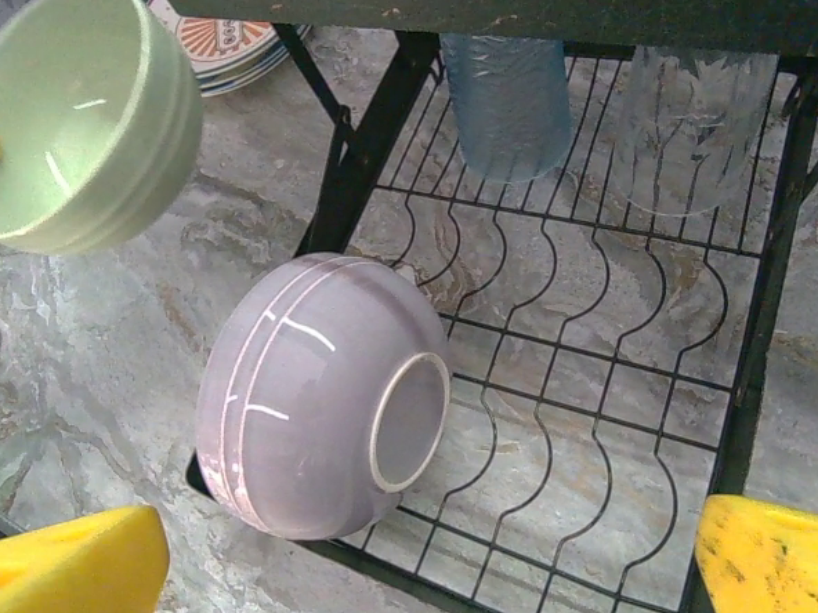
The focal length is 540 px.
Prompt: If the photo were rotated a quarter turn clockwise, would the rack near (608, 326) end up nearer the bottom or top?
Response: bottom

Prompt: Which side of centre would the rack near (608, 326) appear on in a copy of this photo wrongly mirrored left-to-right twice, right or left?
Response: right

